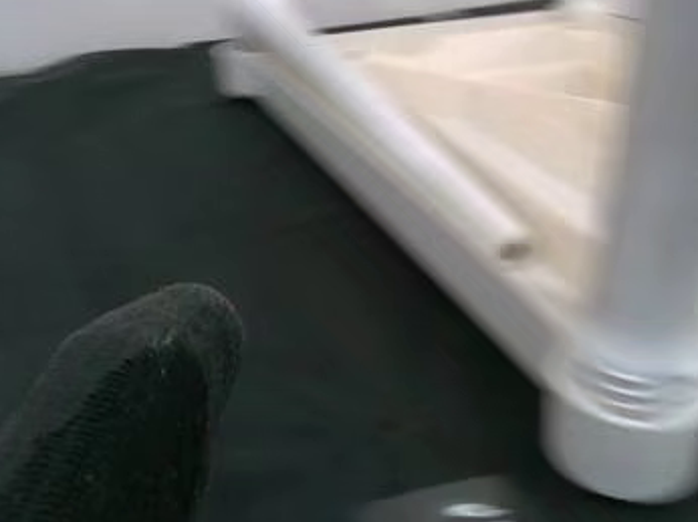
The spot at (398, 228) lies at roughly 14.8 inches from the camera.
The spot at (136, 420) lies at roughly 3.0 inches from the camera.
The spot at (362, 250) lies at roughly 15.0 inches from the camera.
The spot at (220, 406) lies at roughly 3.9 inches from the camera.
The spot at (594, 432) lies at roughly 8.5 inches from the camera.
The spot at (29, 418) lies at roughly 2.9 inches from the camera.
